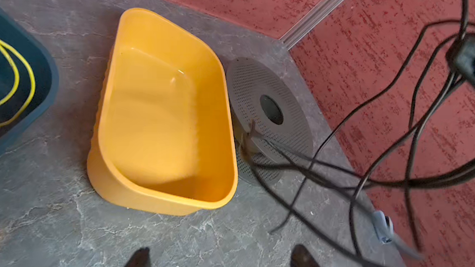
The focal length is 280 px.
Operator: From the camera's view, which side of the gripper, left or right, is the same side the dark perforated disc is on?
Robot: right
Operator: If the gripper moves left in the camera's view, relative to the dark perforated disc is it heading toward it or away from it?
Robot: away from it
